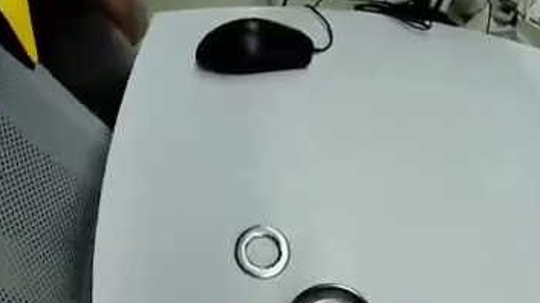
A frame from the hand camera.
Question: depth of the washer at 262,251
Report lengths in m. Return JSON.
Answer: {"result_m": 0.207}

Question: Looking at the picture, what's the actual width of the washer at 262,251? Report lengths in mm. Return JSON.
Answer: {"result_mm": 36}

